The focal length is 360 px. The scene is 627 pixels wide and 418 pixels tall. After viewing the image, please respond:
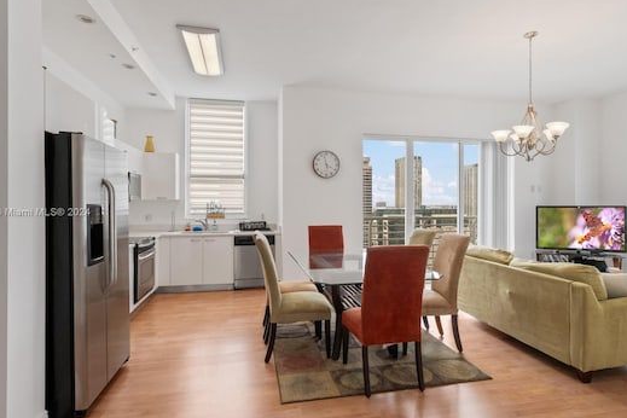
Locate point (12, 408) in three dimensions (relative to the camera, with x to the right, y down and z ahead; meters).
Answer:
(-1.46, 0.97, 1.76)

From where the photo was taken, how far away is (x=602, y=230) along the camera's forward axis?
5.09 meters

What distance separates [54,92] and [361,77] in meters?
3.42

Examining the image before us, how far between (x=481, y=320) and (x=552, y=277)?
105 cm

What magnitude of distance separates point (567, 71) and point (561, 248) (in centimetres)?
261

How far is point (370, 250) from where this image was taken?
226cm

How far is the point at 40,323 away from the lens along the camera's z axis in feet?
6.67

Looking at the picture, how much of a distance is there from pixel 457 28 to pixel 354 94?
2.09 metres

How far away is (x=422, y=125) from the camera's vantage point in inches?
219

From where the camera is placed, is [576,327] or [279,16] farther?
[279,16]

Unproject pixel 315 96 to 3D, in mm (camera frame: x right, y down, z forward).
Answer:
(42, -1630, 5185)

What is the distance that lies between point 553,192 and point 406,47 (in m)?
4.01

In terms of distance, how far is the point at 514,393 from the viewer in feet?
7.77

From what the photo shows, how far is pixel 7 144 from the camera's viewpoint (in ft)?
5.76

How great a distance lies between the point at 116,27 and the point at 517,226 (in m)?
6.06

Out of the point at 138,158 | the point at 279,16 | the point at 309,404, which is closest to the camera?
the point at 309,404

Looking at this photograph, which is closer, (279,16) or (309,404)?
(309,404)

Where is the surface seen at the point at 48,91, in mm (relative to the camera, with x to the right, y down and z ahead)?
(-1728, -770, 2396)

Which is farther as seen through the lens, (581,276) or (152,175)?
(152,175)

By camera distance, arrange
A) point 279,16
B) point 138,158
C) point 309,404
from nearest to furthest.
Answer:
point 309,404
point 279,16
point 138,158

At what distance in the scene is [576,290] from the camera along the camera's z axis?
2426 mm

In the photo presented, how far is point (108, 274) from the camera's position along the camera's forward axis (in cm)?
244

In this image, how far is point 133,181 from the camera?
16.2 feet
